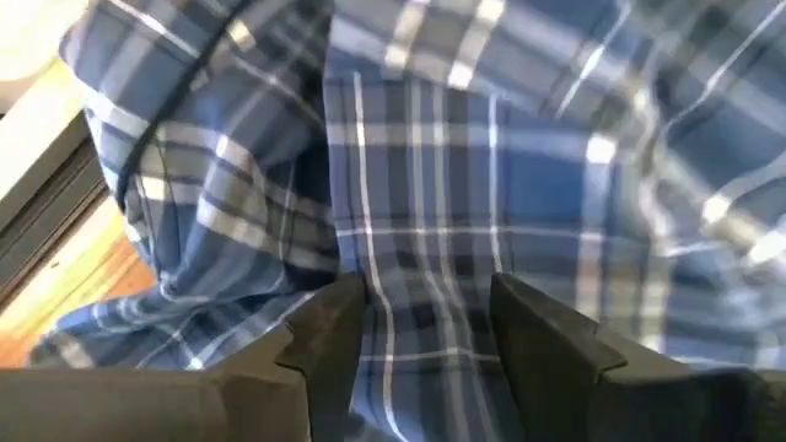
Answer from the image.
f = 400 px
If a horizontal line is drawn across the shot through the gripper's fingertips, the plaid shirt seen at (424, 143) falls above it.
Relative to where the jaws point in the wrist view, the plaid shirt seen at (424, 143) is 39mm up.
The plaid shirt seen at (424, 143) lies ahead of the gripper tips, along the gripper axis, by 15mm.
